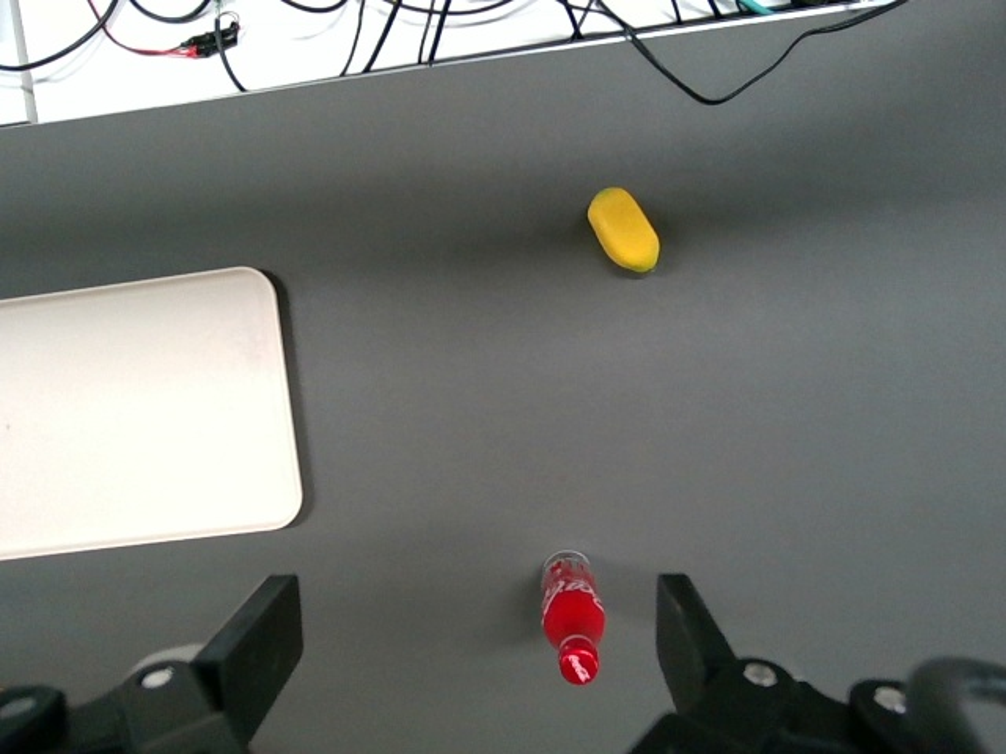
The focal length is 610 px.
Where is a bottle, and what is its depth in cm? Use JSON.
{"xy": [571, 605], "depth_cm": 48.5}
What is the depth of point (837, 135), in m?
0.587
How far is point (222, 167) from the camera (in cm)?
61.3
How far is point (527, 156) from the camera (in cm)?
60.0
